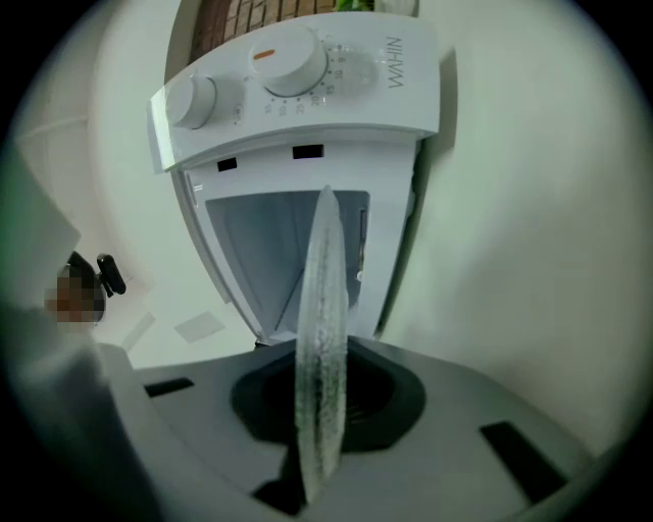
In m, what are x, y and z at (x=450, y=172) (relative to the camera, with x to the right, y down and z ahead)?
(0.077, -0.057, 0.076)

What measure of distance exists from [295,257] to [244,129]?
0.385 metres

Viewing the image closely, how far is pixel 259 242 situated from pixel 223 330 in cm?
74.5

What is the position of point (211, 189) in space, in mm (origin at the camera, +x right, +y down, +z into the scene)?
(-121, -73, 124)

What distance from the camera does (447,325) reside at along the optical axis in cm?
8.3

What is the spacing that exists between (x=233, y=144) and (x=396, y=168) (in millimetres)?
117

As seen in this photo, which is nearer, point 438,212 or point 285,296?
point 438,212

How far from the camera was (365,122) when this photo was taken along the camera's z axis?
0.063 meters

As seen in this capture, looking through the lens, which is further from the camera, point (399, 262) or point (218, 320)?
point (218, 320)

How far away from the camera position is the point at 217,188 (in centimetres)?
12.3

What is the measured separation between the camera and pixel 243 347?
0.620m

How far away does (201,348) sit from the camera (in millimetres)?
588

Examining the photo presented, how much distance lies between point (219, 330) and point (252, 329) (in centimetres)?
64.1

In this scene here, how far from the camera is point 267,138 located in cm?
8.0

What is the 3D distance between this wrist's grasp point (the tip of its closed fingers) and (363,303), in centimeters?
9.2

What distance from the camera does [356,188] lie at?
111 mm

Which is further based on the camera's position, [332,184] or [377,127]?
[332,184]

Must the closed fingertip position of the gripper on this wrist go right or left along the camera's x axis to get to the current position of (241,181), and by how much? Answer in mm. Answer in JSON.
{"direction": "left", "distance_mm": 74}

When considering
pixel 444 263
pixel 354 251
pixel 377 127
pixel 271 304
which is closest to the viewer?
pixel 377 127

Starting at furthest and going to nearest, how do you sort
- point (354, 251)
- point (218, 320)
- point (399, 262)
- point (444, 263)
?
point (218, 320), point (354, 251), point (399, 262), point (444, 263)

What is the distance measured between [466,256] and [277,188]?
0.474ft

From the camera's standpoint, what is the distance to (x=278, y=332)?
30.3 cm

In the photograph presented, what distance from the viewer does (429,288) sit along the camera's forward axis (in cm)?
11.1

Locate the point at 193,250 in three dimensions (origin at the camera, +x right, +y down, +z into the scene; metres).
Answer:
(-0.563, -0.042, 0.502)

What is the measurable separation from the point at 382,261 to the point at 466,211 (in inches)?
3.46

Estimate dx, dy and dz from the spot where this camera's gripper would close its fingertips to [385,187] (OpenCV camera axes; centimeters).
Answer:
(4.8, -10.9, 0.1)

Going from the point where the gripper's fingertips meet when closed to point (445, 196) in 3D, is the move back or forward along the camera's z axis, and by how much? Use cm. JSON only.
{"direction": "back", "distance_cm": 2.1}
